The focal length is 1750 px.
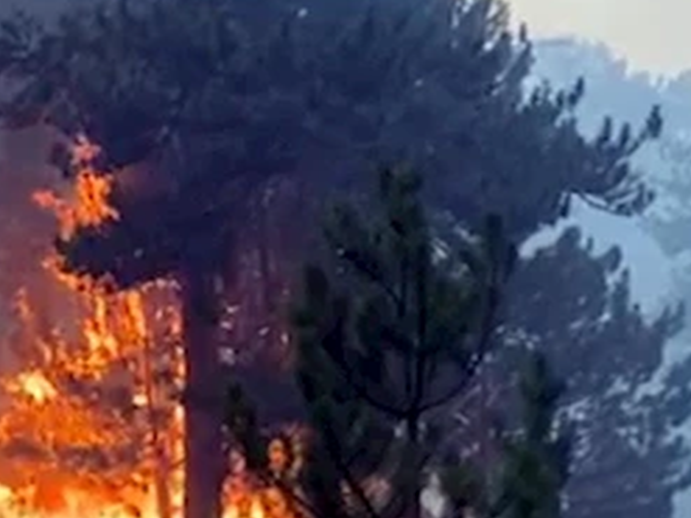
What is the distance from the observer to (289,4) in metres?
20.0

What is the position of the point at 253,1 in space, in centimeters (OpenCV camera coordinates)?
(-103, -289, 1970)

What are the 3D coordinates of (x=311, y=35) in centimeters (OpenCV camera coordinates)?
(-34, -224, 1763)

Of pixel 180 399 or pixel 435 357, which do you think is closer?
pixel 435 357

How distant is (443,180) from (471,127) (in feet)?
1.96

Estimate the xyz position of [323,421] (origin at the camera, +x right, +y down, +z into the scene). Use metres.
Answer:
(-0.11, 0.77, 8.47)

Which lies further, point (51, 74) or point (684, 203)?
point (684, 203)

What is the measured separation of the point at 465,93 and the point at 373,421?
1010cm

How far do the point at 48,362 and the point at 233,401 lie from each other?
1367 centimetres

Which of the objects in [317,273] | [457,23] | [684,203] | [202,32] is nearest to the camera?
[317,273]

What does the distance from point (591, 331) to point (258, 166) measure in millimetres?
4537

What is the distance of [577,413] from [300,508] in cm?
1163

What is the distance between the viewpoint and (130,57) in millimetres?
17421

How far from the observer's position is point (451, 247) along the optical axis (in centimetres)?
1261

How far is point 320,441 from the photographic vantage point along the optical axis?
851cm

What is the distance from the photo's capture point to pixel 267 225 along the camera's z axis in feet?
63.9

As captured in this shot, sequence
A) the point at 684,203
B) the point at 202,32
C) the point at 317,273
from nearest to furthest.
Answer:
the point at 317,273
the point at 202,32
the point at 684,203

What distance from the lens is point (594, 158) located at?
733 inches

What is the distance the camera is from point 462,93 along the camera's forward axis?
18226 millimetres

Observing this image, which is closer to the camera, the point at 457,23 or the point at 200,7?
the point at 200,7

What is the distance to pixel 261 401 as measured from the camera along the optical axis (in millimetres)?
17607

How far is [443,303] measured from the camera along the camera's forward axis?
8.55 meters

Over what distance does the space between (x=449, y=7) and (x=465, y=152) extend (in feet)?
8.81
